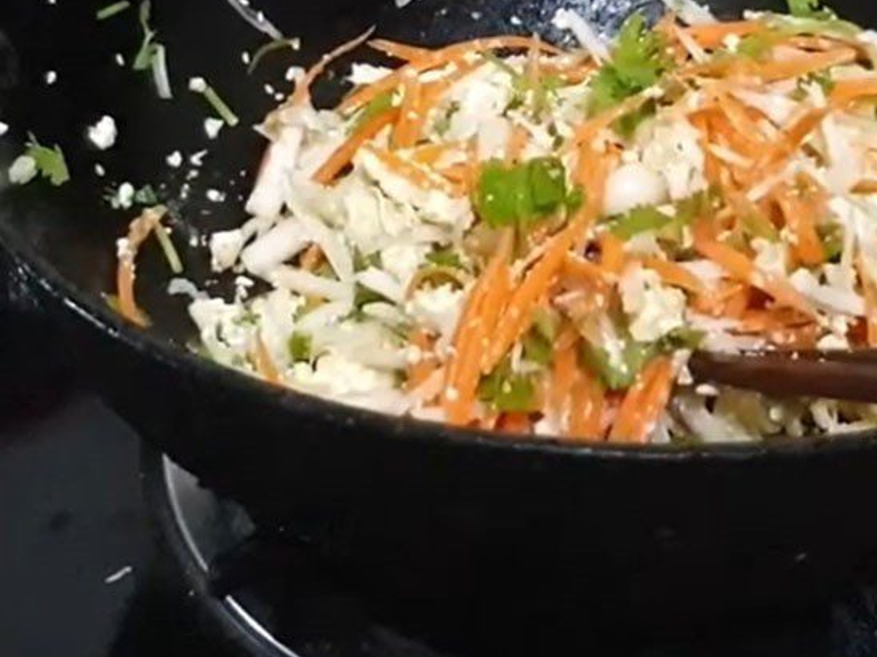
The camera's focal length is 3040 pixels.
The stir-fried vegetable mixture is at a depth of 73.7 centimeters.
